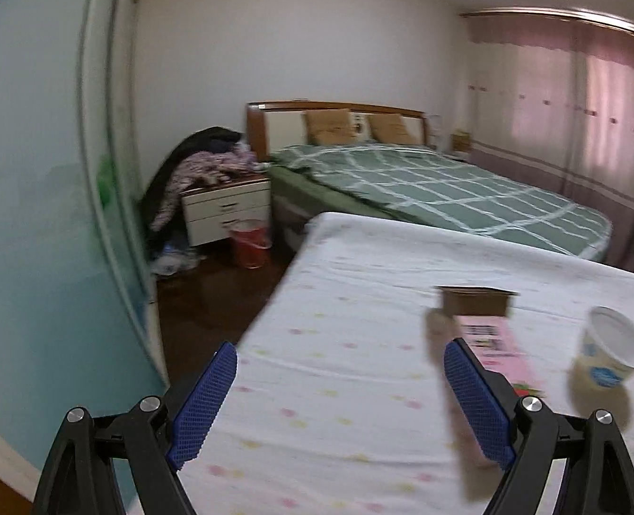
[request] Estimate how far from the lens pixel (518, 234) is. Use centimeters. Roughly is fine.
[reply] 95
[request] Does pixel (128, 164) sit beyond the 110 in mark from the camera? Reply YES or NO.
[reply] NO.
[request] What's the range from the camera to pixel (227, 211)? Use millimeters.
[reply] 1859
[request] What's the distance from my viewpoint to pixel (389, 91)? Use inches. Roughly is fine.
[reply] 100
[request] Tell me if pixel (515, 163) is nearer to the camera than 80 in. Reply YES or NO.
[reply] NO.
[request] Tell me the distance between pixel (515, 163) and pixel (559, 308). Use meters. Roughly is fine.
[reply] 3.15
